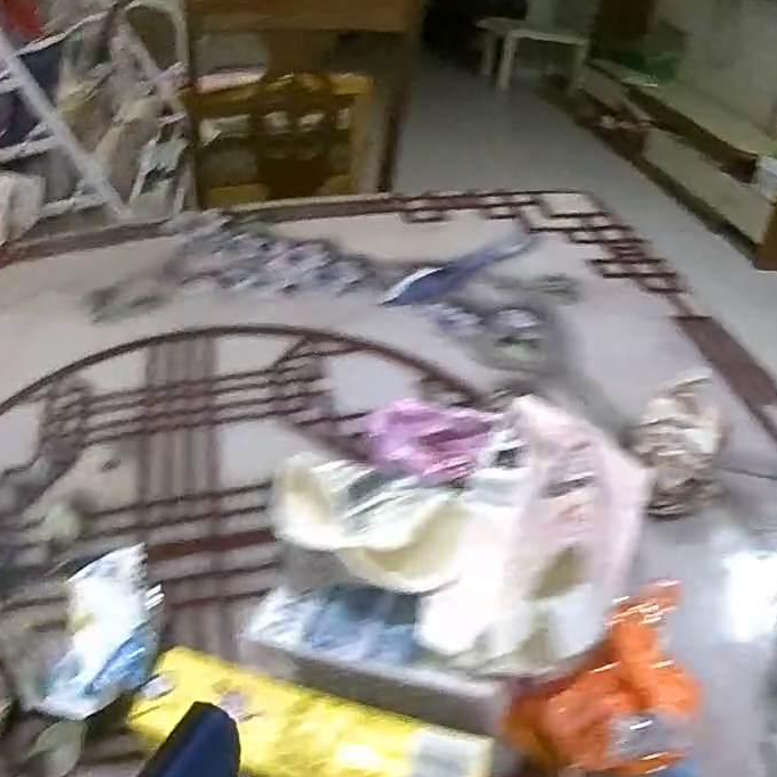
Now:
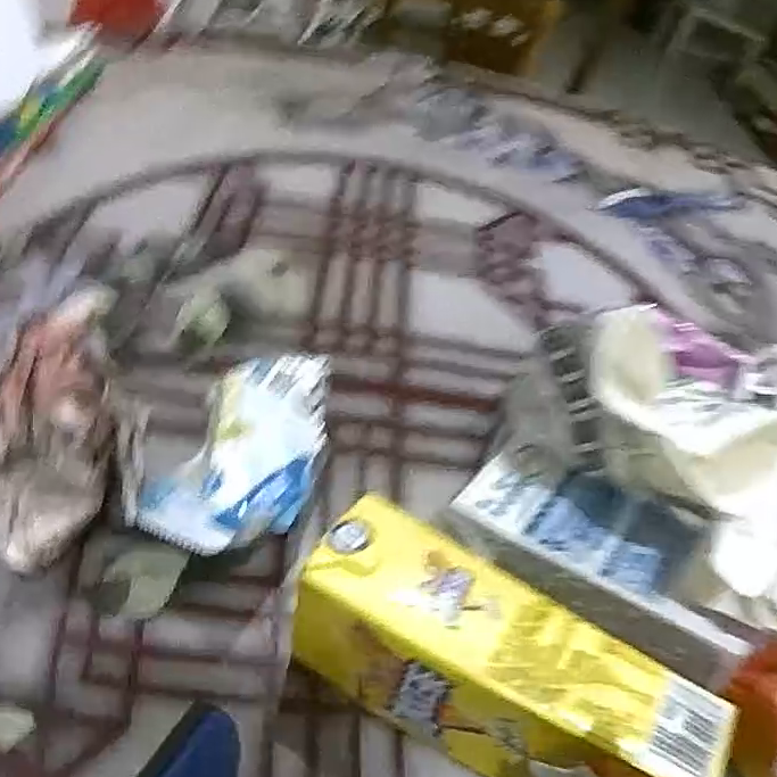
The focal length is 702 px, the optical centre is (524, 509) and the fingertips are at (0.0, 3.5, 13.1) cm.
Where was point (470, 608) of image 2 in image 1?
[250, 716]
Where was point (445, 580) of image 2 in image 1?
[230, 700]
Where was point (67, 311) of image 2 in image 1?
out of view
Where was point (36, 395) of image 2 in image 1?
out of view
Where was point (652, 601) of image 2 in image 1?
[410, 670]
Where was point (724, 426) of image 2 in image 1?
[406, 519]
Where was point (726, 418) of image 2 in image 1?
[419, 506]
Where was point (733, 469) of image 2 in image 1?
[433, 547]
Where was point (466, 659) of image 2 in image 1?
[256, 755]
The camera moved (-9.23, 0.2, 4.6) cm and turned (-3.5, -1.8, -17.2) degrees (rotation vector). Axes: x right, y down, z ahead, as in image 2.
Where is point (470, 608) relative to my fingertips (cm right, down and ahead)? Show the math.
Match in image 1: (250, 716)
Lens distortion: too large to triangulate
Depth ≈ 19.1 cm
Right of the camera = (x − centre x) × depth / focal length = (470 − 524) × 19.1 / 702 = -1.5 cm
Down from the camera = (y − centre y) × depth / focal length = (608 − 509) × 19.1 / 702 = 2.7 cm
From the fingertips = (right, down, depth) − fingertips = (-1.5, 2.7, 19.1) − (0.0, 3.5, 13.1) = (-1.5, -0.8, 6.0) cm
Between the fingers? no
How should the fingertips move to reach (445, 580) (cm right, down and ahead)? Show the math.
Match in image 1: (230, 700)
Lens distortion: too large to triangulate
Depth ≈ 19.4 cm
Right of the camera = (x − centre x) × depth / focal length = (445 − 524) × 19.4 / 702 = -2.2 cm
Down from the camera = (y − centre y) × depth / focal length = (580 − 509) × 19.4 / 702 = 2.0 cm
From the fingertips = (right, down, depth) − fingertips = (-2.2, 2.0, 19.4) − (0.0, 3.5, 13.1) = (-2.2, -1.5, 6.3) cm
Between the fingers? no
